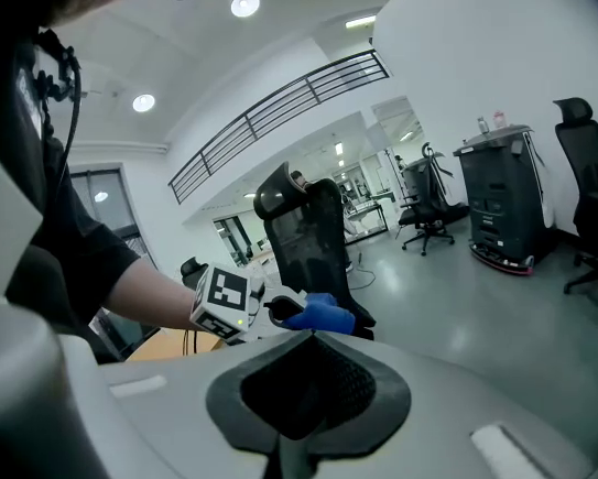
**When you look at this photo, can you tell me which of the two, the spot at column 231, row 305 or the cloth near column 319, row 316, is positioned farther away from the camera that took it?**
cloth near column 319, row 316

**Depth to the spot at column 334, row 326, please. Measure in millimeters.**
224

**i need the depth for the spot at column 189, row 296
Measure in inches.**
9.3

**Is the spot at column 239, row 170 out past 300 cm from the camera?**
Yes

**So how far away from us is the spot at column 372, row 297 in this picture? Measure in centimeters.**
148.5

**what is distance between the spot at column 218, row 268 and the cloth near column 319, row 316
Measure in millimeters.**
158

